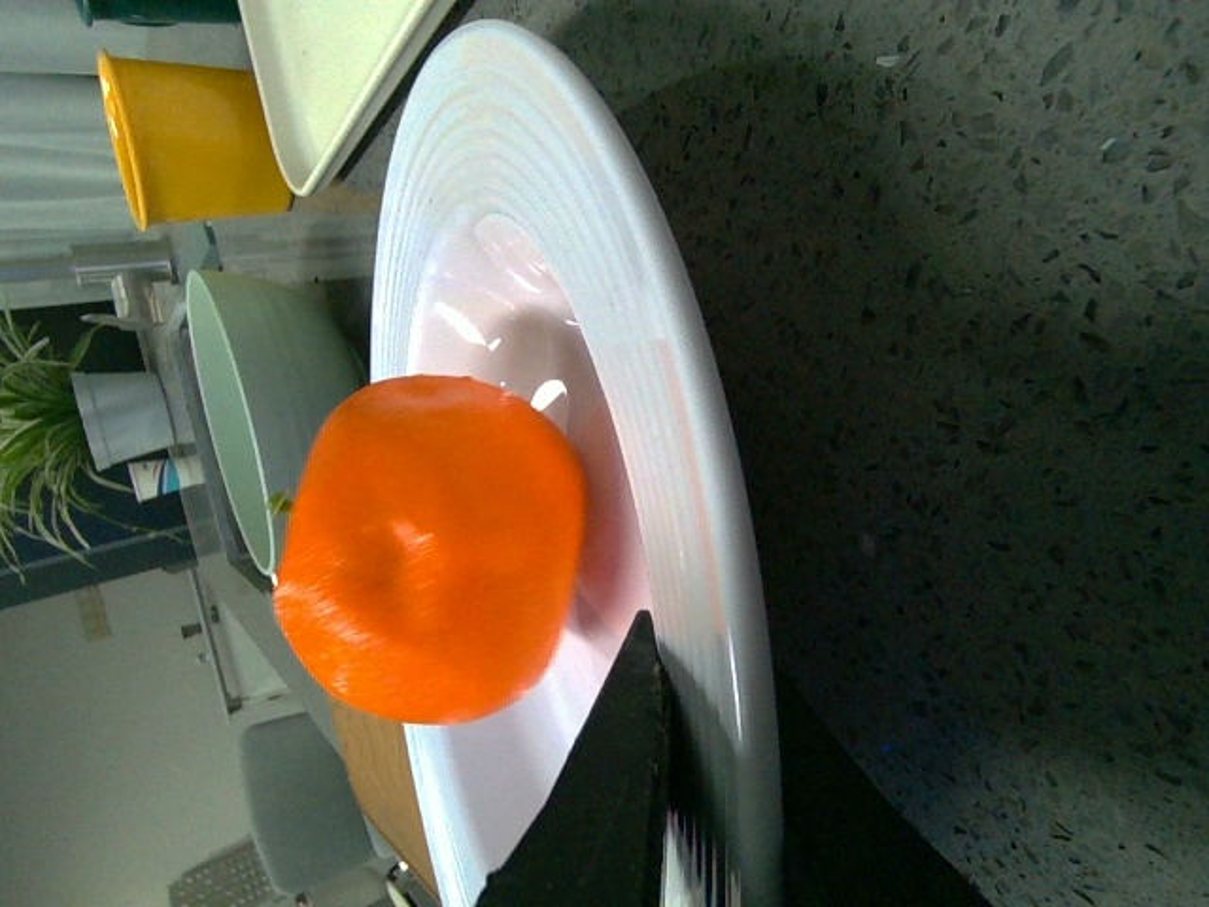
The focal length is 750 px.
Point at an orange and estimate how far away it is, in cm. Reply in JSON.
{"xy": [435, 537], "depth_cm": 13.1}
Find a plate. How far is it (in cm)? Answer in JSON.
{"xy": [531, 274], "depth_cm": 15.9}
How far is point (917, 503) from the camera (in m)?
0.114
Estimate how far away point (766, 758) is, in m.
0.068
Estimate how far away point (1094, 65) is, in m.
0.082
